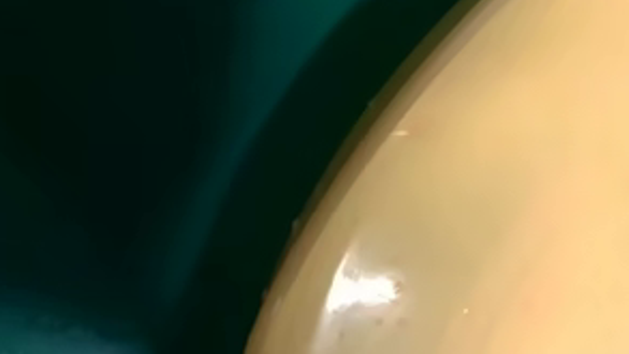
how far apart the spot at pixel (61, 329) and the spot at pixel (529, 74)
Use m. 0.071 m
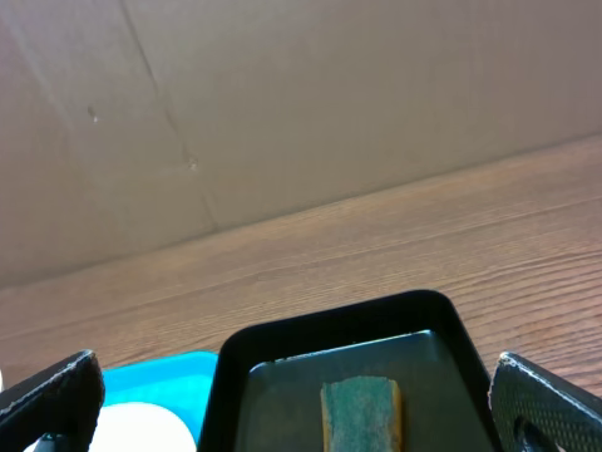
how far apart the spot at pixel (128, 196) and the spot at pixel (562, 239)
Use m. 0.576 m
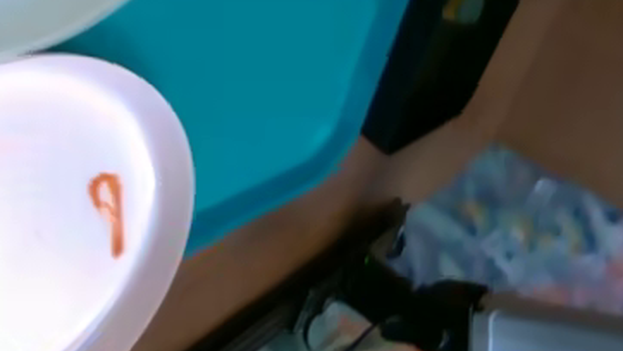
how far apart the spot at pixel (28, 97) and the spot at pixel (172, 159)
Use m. 0.079 m
